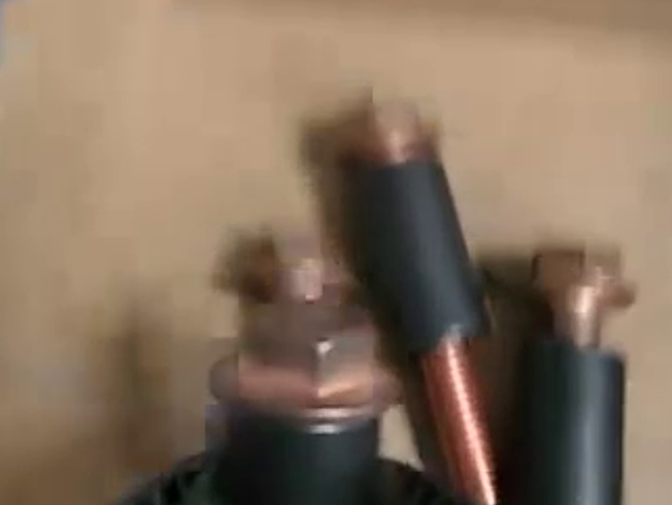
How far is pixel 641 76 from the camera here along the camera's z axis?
20.0cm

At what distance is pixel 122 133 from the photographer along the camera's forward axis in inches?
7.50

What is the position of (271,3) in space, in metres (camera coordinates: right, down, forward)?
(-0.014, -0.053, 0.206)

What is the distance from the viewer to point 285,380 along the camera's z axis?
110mm

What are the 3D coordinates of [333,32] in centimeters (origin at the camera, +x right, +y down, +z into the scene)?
(0.0, -4.7, 20.5)

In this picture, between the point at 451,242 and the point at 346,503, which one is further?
the point at 451,242

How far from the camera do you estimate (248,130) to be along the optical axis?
0.198 metres

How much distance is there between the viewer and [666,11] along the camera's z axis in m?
0.192

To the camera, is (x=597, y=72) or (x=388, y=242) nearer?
(x=388, y=242)

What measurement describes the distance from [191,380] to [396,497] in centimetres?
7.3

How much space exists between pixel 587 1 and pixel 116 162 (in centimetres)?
9.9

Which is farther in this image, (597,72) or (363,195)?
(597,72)

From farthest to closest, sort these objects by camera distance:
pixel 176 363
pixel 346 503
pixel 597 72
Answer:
1. pixel 597 72
2. pixel 176 363
3. pixel 346 503

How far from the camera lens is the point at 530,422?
168mm

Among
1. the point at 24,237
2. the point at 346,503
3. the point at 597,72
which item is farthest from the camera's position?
the point at 597,72

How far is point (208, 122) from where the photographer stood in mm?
199

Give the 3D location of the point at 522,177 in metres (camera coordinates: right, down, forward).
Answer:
(0.038, -0.015, 0.192)

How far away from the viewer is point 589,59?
0.661 feet

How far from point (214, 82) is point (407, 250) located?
0.061m

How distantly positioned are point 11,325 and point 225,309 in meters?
0.043

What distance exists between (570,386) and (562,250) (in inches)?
1.11

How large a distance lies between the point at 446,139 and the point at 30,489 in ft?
0.346

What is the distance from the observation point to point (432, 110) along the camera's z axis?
0.651 feet
